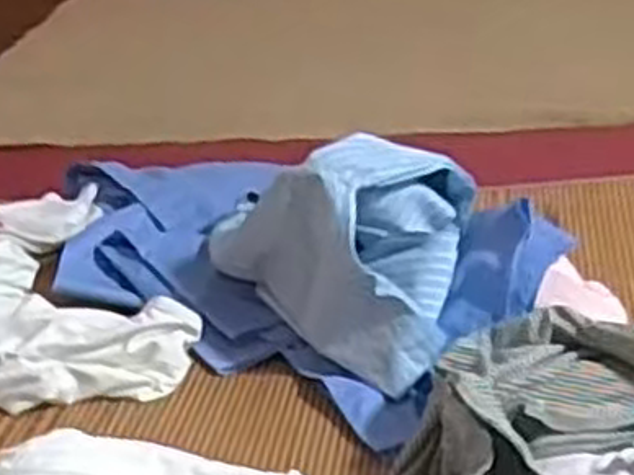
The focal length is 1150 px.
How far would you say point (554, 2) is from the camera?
201.9 centimetres

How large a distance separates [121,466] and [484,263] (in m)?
0.39

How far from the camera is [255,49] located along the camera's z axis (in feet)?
6.56

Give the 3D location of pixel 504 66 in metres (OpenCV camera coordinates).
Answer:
(0.290, -0.267, 1.838)

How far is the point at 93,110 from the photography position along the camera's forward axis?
184.2 centimetres

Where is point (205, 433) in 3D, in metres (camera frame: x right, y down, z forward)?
(-0.088, 0.154, 0.896)

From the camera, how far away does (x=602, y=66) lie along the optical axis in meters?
1.77

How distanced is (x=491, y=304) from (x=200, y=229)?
1.078ft

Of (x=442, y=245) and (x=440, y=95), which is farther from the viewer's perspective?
(x=440, y=95)

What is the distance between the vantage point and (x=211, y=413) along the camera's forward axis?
3.011 feet

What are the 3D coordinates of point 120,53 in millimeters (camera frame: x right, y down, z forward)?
(-350, -329, 2035)

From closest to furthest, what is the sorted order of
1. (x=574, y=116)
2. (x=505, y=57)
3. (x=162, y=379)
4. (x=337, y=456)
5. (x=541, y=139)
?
1. (x=337, y=456)
2. (x=162, y=379)
3. (x=541, y=139)
4. (x=574, y=116)
5. (x=505, y=57)

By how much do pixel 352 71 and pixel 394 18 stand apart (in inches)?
8.97

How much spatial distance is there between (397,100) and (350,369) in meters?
0.95

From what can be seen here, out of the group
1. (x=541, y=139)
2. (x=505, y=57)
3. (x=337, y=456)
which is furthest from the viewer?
(x=505, y=57)

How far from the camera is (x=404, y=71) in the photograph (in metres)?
1.88

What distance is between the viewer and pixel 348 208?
0.91 m

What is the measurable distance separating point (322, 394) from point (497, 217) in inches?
8.23

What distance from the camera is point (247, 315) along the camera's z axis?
1007 mm

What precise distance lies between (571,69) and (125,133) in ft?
2.25

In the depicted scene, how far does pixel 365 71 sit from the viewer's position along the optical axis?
1902 mm

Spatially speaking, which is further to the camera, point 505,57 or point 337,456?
point 505,57
